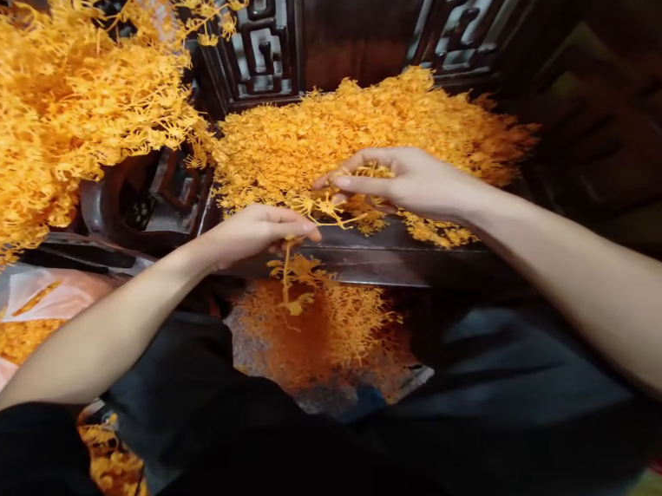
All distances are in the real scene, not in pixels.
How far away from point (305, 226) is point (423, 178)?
4.57 inches

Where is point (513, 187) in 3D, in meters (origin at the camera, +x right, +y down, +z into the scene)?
(0.287, -0.137, 0.551)

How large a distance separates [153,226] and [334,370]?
77.7 cm

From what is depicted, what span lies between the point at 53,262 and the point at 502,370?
1.066m

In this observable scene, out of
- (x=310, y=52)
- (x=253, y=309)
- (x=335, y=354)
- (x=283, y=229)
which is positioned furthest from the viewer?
(x=253, y=309)

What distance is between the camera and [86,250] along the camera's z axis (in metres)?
0.543

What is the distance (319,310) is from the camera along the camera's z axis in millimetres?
574

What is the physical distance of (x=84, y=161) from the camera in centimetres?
18.1

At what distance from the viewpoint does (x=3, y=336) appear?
1.360ft

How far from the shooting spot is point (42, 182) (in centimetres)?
18.2

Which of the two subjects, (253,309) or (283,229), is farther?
(253,309)

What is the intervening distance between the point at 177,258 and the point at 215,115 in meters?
0.517

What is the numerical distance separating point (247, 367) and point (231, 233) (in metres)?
0.633

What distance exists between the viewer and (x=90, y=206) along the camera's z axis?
0.224m

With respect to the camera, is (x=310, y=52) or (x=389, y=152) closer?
(x=389, y=152)

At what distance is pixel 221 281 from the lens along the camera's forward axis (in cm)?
66.9

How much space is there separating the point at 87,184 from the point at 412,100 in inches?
20.19

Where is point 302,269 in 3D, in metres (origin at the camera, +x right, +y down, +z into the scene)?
(-0.044, 0.042, 0.422)

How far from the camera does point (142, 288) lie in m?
0.220

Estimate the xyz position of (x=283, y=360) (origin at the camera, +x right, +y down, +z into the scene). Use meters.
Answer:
(-0.113, 0.341, 0.660)

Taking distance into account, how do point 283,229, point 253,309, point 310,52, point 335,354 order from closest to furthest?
point 283,229
point 310,52
point 335,354
point 253,309

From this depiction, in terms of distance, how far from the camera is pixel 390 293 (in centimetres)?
65.4

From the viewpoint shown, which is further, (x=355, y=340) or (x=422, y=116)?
(x=355, y=340)
